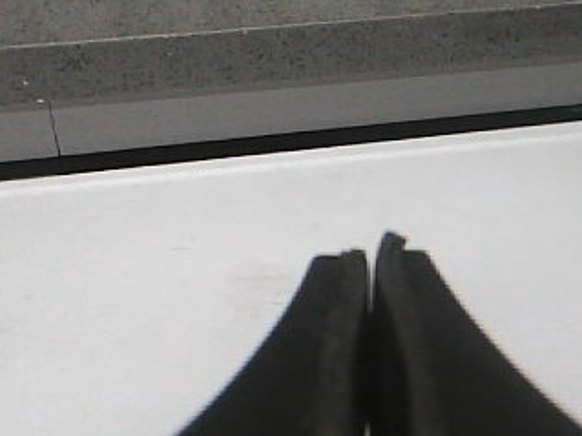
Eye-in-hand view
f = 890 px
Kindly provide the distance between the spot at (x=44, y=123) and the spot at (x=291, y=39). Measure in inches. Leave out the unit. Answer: 6.6
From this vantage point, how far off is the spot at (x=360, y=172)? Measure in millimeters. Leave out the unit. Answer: 591
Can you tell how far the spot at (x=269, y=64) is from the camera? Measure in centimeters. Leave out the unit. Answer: 57.2
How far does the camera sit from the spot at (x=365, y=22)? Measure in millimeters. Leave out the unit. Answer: 560
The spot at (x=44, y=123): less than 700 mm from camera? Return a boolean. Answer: true
